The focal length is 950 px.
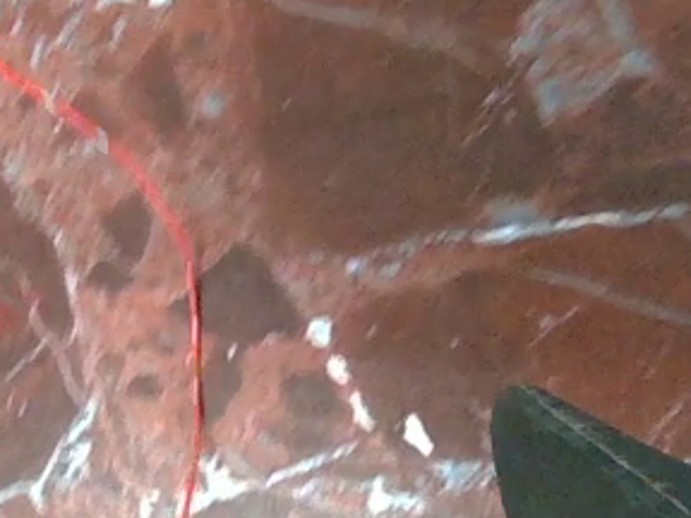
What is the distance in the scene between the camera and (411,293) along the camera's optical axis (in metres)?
0.212

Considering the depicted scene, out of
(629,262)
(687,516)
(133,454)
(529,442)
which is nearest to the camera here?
(687,516)

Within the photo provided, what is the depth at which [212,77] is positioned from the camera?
0.719 ft

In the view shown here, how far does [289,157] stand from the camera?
21.6cm

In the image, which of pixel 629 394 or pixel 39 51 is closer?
pixel 629 394

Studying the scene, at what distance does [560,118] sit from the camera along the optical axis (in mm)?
206

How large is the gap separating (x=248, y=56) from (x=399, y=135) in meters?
0.040

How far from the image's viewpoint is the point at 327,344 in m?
0.216

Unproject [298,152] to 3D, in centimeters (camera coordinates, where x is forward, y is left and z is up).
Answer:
(21.6, 1.1, 2.4)

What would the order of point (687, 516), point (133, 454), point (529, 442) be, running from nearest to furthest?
1. point (687, 516)
2. point (529, 442)
3. point (133, 454)

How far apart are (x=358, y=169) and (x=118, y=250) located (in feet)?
0.201

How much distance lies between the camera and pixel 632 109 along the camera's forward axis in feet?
0.669

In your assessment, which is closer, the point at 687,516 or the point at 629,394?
the point at 687,516

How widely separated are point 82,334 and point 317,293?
0.060 meters

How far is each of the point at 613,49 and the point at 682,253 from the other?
44mm

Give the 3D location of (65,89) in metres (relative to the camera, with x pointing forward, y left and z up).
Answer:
(0.226, 0.069, 0.042)

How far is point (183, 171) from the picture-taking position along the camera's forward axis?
221 millimetres

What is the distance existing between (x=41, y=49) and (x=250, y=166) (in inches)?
2.42

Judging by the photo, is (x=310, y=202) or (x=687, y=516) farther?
(x=310, y=202)

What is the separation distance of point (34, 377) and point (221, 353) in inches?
1.97

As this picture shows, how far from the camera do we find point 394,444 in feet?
0.701

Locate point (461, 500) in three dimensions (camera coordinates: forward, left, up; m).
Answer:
(0.211, -0.025, -0.053)

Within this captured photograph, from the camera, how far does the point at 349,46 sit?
0.214m
